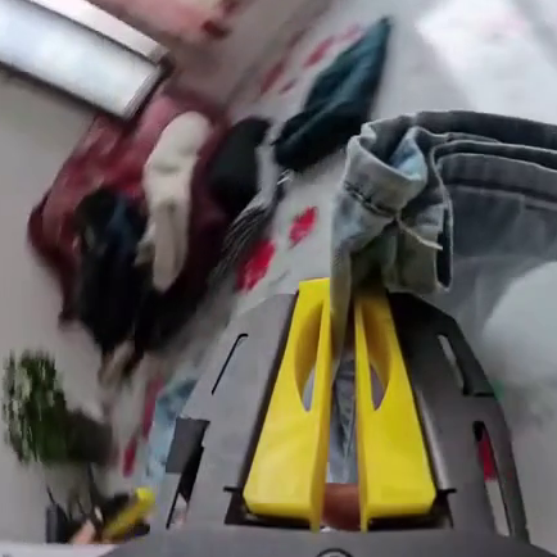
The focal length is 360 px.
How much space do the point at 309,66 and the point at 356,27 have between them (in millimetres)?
191

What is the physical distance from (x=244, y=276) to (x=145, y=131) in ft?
3.854

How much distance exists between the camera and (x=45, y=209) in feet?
4.353

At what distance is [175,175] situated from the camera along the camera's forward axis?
0.681 m

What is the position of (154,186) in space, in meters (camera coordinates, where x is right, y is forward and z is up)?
(-0.245, 0.678, 0.179)

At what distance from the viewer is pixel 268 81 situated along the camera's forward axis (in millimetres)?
1251

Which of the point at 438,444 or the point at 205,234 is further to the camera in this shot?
the point at 205,234

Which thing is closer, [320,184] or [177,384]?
[320,184]

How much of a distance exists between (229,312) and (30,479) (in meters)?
1.140

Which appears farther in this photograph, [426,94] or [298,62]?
[298,62]

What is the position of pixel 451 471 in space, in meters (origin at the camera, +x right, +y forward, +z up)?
(0.032, 0.057, -0.037)

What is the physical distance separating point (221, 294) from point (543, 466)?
0.679 meters

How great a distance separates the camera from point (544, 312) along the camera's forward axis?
223 mm

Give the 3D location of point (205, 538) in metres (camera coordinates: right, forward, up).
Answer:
(-0.013, 0.048, -0.041)

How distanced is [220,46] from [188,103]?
333 millimetres

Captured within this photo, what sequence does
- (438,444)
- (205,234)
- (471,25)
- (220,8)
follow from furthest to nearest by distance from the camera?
(220,8) > (205,234) > (471,25) > (438,444)

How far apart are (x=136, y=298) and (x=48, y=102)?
5.272ft

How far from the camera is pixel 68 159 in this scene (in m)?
1.450

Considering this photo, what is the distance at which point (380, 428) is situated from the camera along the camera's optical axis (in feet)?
0.225

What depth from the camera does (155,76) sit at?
166.9 centimetres

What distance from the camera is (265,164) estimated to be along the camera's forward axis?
77.0cm

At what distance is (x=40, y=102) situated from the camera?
1.617 meters

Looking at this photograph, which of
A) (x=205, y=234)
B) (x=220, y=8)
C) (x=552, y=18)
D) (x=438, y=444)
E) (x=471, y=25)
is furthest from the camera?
(x=220, y=8)
